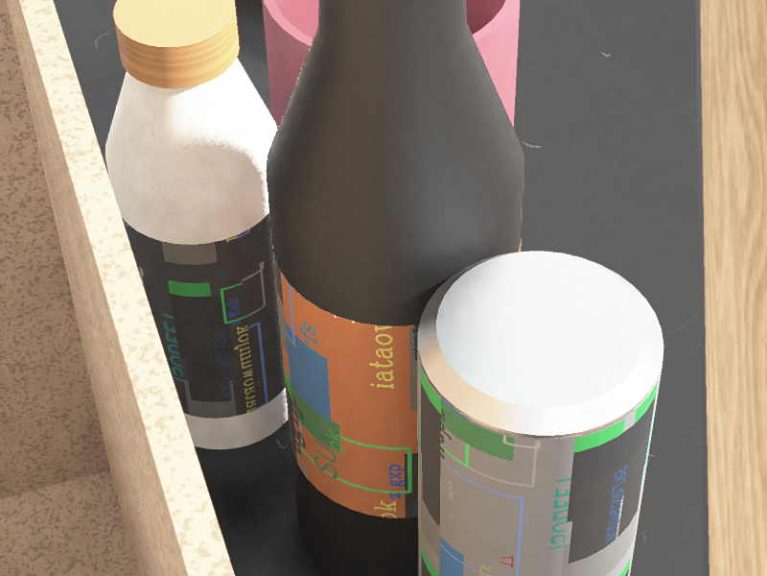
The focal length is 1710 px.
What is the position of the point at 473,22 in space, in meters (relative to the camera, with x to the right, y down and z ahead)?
(0.028, -0.084, 0.541)

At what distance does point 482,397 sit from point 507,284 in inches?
1.26

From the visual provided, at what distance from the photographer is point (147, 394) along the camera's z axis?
0.244m

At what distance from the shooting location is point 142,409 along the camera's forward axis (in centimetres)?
24.2

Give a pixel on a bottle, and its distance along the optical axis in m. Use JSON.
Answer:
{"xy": [200, 213], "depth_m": 0.443}

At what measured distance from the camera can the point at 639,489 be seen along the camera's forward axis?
1.280 feet

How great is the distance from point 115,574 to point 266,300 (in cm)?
8.8

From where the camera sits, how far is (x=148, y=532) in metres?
0.328

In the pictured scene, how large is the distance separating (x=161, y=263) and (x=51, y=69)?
167mm

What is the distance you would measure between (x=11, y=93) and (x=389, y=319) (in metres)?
0.103

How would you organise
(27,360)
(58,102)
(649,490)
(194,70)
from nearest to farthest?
(58,102), (194,70), (27,360), (649,490)

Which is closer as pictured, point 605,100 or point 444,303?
point 444,303

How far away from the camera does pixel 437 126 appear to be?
365mm

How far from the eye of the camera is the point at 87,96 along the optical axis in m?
0.628

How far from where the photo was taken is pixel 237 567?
486 millimetres

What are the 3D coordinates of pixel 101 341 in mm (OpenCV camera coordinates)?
(-53, 10, 324)

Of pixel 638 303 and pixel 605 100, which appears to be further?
pixel 605 100

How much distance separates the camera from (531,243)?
0.572 meters
